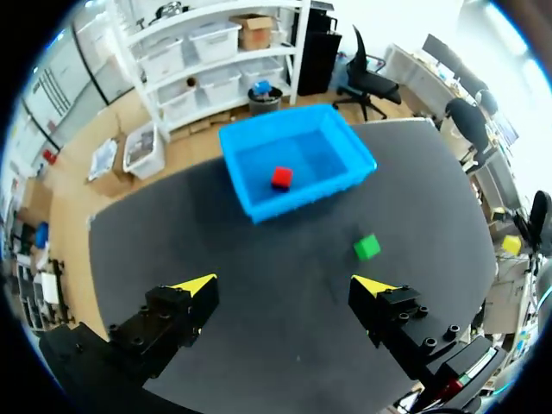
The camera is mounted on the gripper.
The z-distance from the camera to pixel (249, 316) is 10 inches.
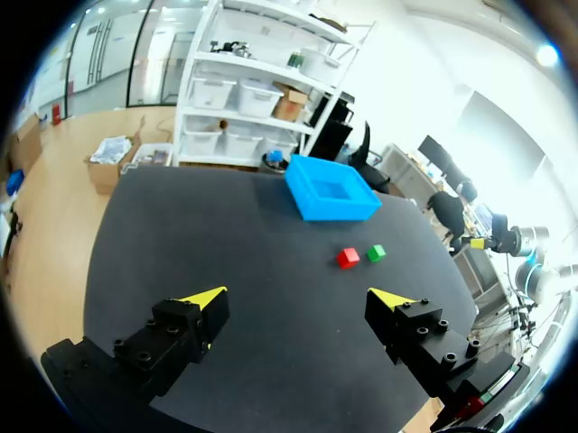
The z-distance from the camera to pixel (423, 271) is 20 inches.
